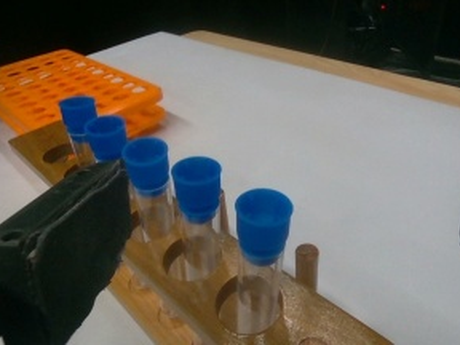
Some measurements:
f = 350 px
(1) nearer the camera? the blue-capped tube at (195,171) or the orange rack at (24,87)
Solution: the blue-capped tube
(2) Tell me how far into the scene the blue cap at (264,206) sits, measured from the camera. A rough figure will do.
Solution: 10 centimeters
